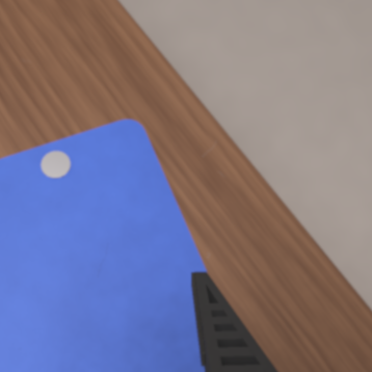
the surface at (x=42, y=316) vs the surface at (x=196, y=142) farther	the surface at (x=196, y=142)
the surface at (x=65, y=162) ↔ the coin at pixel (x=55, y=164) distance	8 millimetres
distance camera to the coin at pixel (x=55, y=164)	355 millimetres
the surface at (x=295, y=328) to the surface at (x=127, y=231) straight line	144 millimetres
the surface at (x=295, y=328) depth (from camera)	348 millimetres
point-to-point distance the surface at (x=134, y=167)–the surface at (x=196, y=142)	58 millimetres
